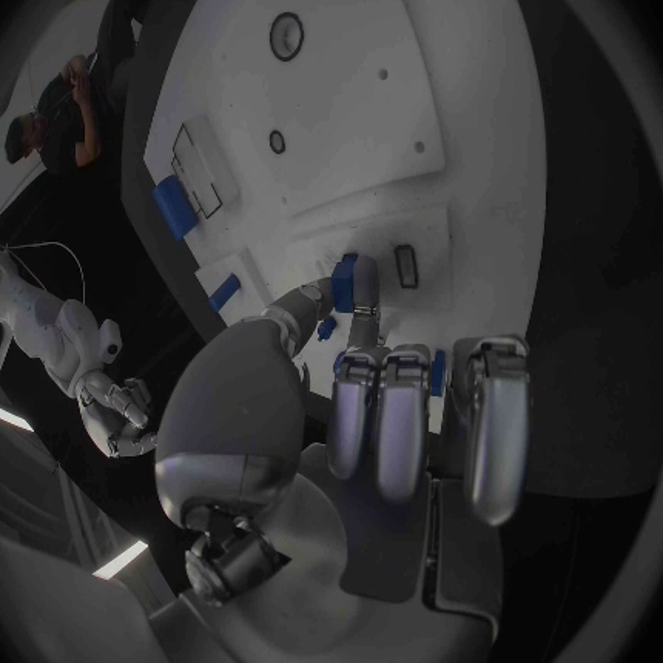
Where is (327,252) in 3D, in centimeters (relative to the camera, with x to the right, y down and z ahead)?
(-0.3, -4.4, 14.2)

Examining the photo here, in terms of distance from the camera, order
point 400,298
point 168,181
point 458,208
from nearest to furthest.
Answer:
point 458,208 < point 400,298 < point 168,181

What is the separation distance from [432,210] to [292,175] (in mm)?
86

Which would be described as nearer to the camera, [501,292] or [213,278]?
[501,292]

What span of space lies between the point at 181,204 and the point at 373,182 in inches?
8.69

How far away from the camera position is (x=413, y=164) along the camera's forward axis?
0.082 metres

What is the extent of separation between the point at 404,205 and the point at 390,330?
85mm

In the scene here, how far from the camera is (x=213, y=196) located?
0.147m

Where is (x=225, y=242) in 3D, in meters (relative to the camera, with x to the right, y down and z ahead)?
(-0.121, -0.082, 0.214)

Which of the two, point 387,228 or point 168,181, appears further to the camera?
point 168,181

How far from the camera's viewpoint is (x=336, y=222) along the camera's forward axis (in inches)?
5.26

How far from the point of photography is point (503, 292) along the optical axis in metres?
0.099

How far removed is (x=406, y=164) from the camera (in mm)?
84

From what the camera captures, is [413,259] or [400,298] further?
[400,298]

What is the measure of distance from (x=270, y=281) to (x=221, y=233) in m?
0.076

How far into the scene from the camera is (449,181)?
85 millimetres

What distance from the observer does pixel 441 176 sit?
0.085 metres

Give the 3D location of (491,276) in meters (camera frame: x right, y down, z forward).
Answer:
(0.093, -0.025, 0.100)

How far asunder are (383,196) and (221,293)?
0.180 meters

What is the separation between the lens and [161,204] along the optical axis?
172 mm

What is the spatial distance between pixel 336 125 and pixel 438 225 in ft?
0.217

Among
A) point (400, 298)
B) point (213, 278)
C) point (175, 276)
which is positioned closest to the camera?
point (400, 298)

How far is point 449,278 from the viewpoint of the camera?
0.351 ft
